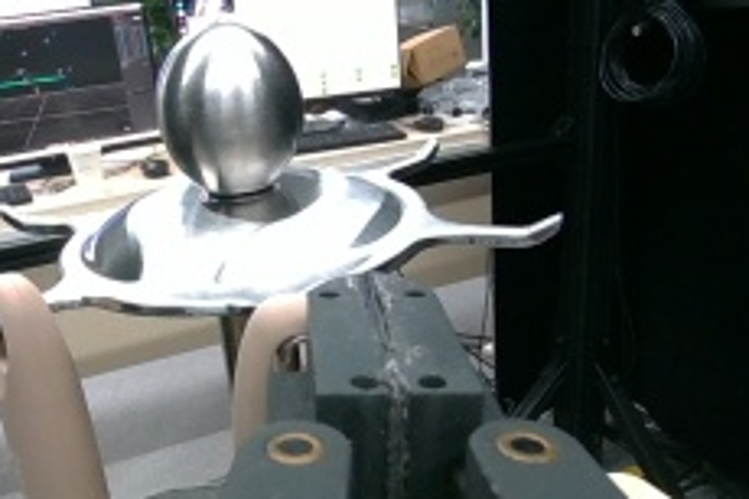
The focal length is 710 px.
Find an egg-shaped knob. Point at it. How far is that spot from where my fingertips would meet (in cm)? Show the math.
Where the fingertips would meet: at (367, 331), depth: about 11.4 cm
Egg-shaped knob: at (229, 105), depth: about 14.2 cm
Ahead = object depth - fingertip depth = 14.2 - 11.4 = 2.8 cm
Right of the fingertips: about -2.5 cm
Down from the fingertips: about -4.3 cm
Straight-line distance = sqrt(ahead^2 + right^2 + down^2) = sqrt(2.8^2 + (-2.5)^2 + (-4.3)^2) = 5.7 cm
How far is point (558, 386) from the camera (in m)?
1.584
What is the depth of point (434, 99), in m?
2.068
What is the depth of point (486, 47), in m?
1.326
